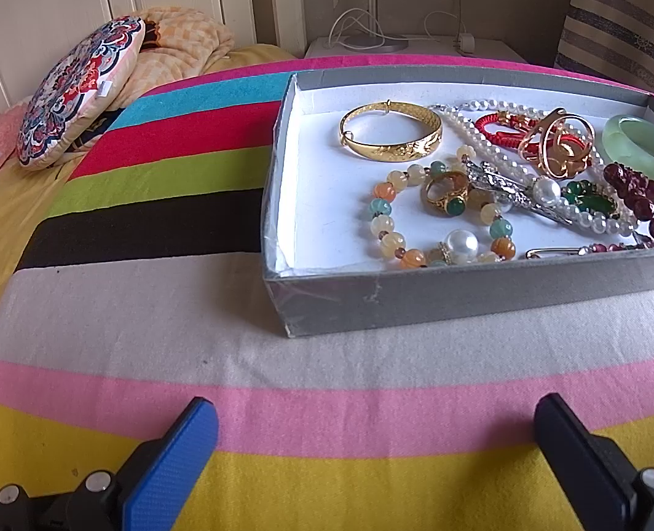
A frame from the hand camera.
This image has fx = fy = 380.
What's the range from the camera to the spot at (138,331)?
14.3 cm
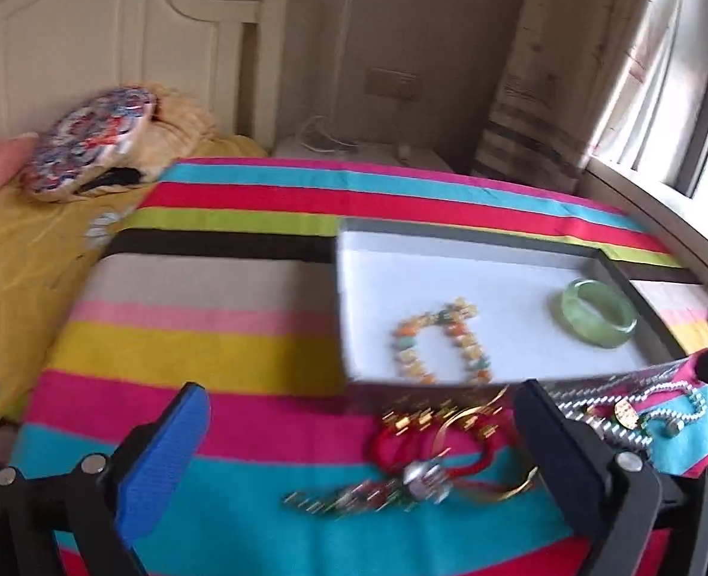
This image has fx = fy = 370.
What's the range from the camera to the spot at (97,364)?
19.4 cm
